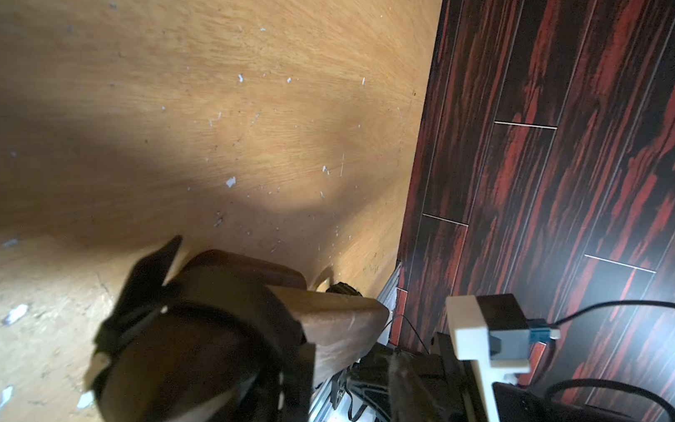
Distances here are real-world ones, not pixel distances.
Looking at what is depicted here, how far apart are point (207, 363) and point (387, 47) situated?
379mm

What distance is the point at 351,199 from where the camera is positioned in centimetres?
36.7

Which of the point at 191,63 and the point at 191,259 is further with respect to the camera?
the point at 191,259

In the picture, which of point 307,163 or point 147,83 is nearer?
point 147,83

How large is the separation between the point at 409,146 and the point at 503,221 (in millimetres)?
276

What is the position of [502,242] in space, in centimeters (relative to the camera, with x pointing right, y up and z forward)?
(38.0, -6.7, 66.0)

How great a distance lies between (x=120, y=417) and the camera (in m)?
0.08

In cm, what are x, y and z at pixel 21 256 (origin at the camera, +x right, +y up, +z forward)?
(-11.1, -1.5, 9.4)

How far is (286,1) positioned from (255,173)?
0.351 ft

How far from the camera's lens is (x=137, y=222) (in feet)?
0.42

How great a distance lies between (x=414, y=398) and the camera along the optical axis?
7.9 cm

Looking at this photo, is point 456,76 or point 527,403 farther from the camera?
point 456,76

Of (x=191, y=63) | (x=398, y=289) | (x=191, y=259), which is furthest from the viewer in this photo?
(x=398, y=289)

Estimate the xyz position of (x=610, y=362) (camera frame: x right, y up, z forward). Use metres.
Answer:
(0.589, -0.306, 0.622)

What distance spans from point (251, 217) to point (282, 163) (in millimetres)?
46

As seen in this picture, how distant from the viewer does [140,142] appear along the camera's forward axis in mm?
121

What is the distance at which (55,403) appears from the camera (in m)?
0.11

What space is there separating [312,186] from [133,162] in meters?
0.16

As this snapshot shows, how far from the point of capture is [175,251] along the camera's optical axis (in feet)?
0.49

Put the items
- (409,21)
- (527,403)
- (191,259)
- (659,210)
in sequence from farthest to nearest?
(659,210) > (409,21) > (527,403) > (191,259)

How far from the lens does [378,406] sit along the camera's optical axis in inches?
9.55

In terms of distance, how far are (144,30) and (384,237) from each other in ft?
1.66

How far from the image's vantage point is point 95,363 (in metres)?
0.12
